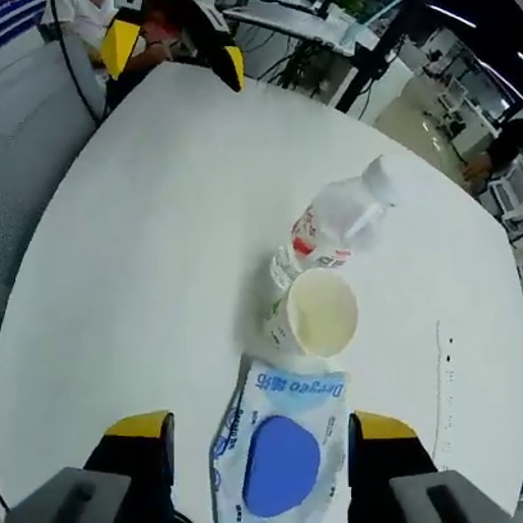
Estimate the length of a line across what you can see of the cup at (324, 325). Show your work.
True span ≈ 6.4 cm
Edge pixels: (286, 291), (346, 344)
Apparent span = √((346 - 286)² + (344 - 291)²) = 80 px
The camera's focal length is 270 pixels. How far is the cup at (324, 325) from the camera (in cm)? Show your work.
Distance from the camera = focal length × true span / apparent span = 270 × 6.4 / 80 = 21.6 cm
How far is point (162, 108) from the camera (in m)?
0.34
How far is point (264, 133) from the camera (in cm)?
37.6
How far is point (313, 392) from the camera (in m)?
0.25
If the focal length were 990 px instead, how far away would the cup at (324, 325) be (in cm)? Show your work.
Distance from the camera = focal length × true span / apparent span = 990 × 6.4 / 80 = 79.2 cm
